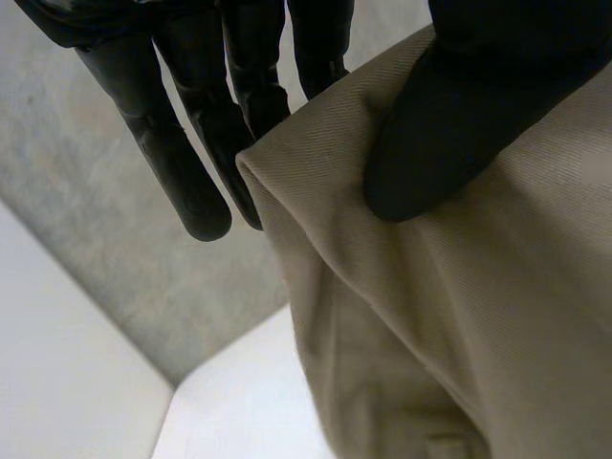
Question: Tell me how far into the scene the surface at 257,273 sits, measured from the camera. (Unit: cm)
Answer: 60.5

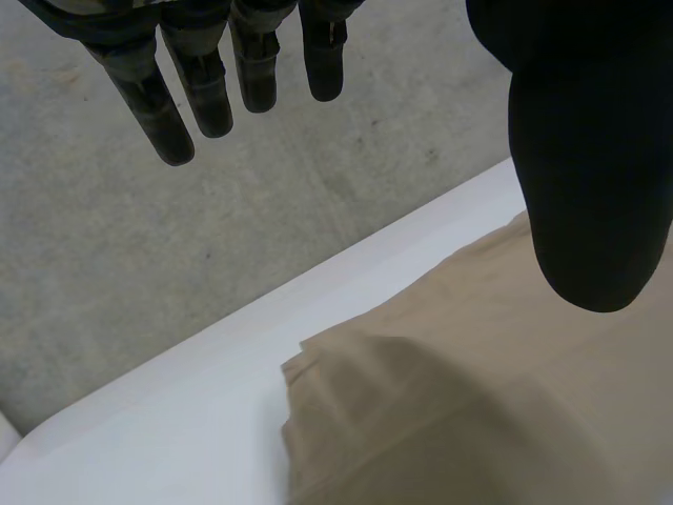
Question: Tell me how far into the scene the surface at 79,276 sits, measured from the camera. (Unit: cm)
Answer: 58.9

